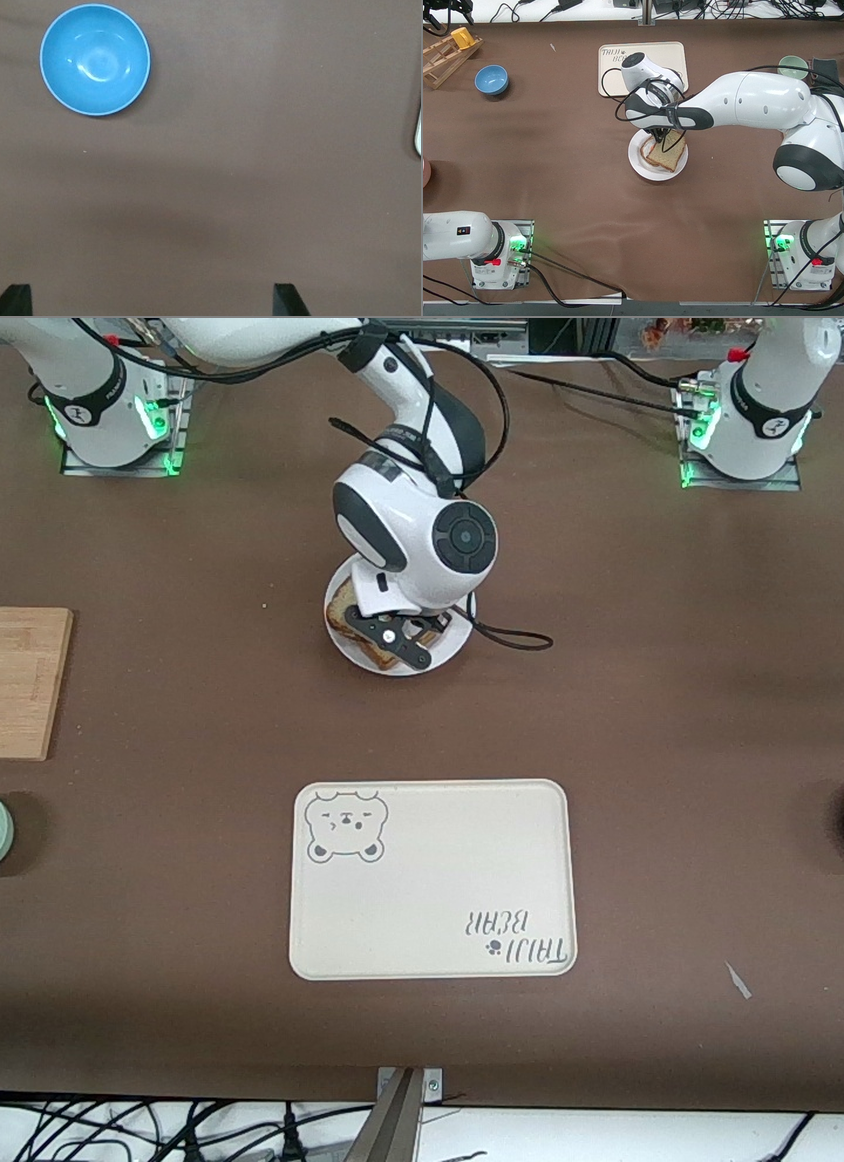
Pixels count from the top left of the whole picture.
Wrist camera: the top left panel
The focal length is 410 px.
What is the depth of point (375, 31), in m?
0.553
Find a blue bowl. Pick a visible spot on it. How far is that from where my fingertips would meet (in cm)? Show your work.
Where the fingertips would meet: at (153, 292), depth ≈ 16.4 cm
Blue bowl: at (94, 59), depth ≈ 53.8 cm
Forward = object depth - fingertip depth = 53.8 - 16.4 = 37.4 cm
Right of the fingertips ≈ -10.2 cm
Down from the fingertips ≈ -16.5 cm
Distance = sqrt(forward^2 + right^2 + down^2) = sqrt(37.4^2 + (-10.2)^2 + (-16.5)^2) = 42.1 cm
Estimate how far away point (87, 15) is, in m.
0.505
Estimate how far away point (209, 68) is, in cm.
55.5
